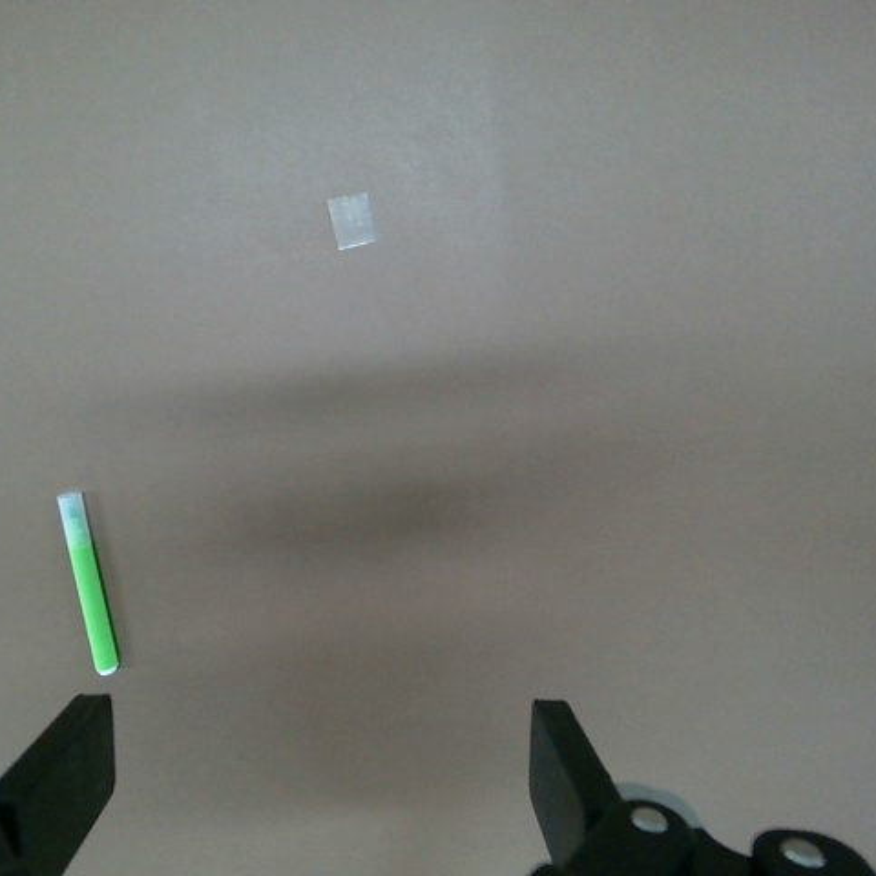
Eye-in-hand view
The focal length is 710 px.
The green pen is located 36.3 cm from the end effector's fingertips.
